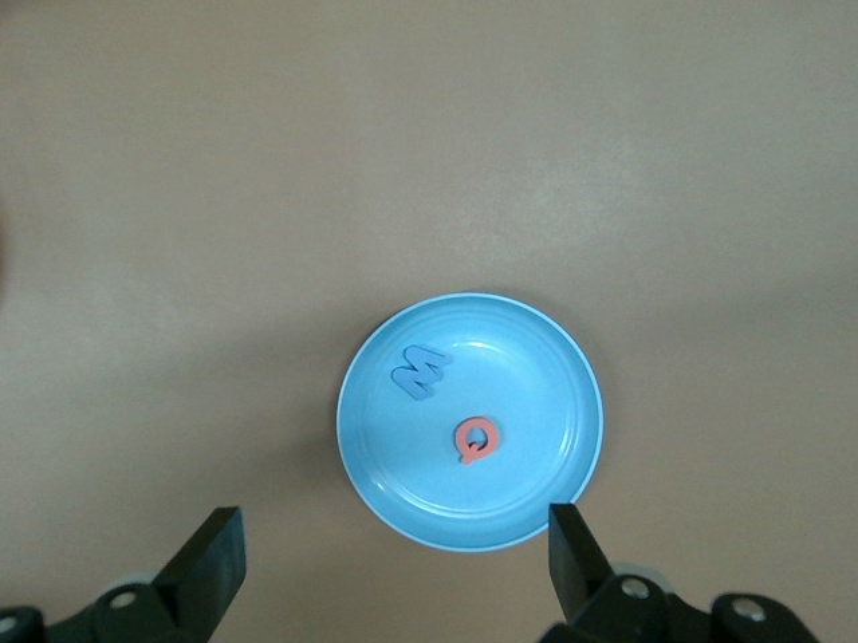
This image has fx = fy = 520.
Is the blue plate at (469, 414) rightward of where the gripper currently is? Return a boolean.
true
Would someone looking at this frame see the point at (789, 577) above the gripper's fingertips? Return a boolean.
false
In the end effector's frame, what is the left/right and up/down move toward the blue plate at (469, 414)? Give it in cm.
4.2 centimeters right, 3.9 centimeters down
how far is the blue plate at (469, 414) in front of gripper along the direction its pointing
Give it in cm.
23.7 centimeters
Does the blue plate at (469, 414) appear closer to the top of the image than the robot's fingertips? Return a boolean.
true
